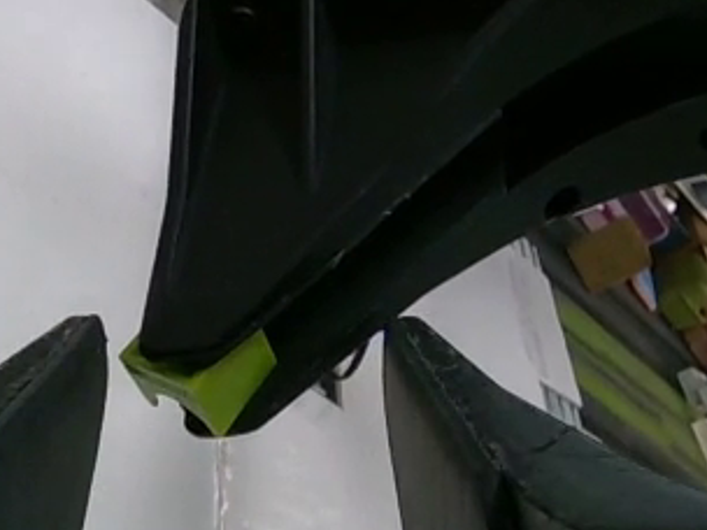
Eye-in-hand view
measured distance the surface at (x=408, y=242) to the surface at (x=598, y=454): 7cm.
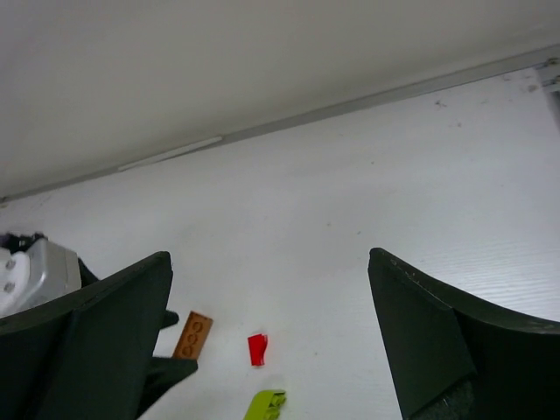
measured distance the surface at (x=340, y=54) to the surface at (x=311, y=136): 12cm.
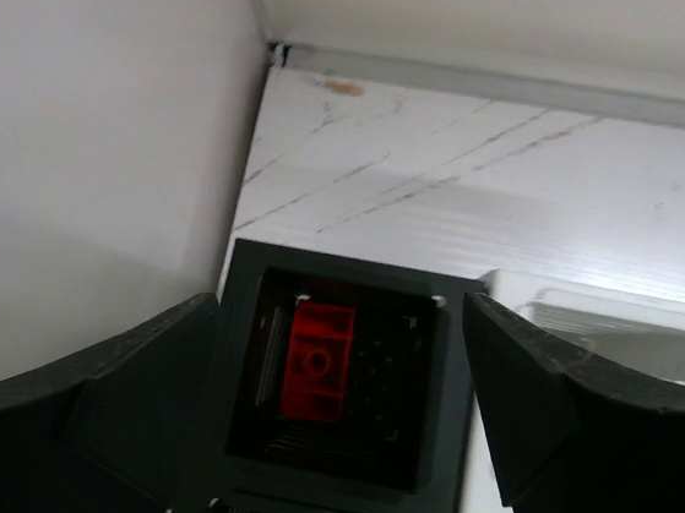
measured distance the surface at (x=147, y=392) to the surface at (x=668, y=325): 19cm.
